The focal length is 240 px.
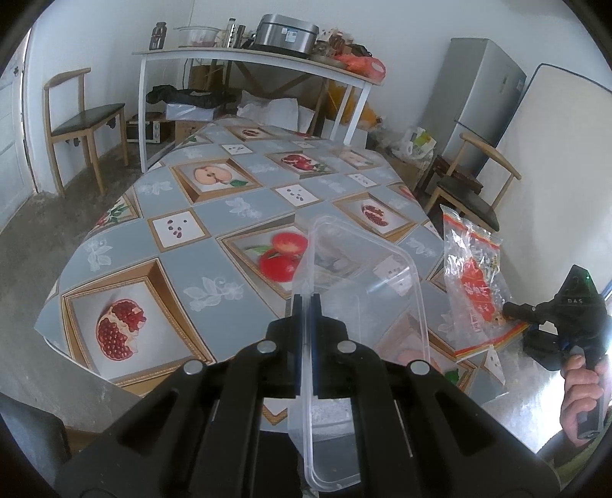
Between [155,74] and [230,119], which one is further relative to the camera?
[155,74]

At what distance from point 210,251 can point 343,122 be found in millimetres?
1786

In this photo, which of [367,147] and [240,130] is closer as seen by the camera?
[240,130]

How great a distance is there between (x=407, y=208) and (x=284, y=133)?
44.1 centimetres

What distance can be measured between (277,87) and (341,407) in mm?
2080

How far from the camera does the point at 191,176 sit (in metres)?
0.35

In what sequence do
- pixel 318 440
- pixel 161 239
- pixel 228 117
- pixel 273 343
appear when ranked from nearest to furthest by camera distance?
pixel 273 343, pixel 318 440, pixel 161 239, pixel 228 117

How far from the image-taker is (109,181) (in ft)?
3.19

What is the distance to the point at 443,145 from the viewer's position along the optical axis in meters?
1.63

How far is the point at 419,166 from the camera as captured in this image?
159.6 centimetres

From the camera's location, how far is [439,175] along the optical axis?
1.45 m

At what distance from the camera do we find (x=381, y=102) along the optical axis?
75.65 inches

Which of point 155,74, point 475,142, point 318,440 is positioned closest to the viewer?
point 318,440

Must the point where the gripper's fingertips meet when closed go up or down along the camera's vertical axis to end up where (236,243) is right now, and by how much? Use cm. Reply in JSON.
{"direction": "up", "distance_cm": 3.5}

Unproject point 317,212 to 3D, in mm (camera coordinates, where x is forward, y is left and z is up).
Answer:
(370, -16, 50)

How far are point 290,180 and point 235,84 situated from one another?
1.93 m

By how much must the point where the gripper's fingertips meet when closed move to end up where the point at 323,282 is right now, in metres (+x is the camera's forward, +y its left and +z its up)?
(0.052, -0.013, 0.005)

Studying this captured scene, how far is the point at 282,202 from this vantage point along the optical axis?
365 mm

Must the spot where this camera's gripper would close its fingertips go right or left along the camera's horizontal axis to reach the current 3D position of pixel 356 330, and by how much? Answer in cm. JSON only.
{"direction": "right", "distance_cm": 3.8}

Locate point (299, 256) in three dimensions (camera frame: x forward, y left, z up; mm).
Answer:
(287, 10, -15)

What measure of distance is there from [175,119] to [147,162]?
350mm

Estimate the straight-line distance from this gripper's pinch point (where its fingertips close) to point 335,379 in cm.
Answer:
6.4

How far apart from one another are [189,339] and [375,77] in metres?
1.26

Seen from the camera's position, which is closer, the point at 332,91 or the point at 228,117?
the point at 228,117

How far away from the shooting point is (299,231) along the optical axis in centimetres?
32.4

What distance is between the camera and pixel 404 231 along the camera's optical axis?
0.40 m

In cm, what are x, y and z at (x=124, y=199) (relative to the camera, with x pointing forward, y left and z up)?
(26.7, 27.3, 6.5)
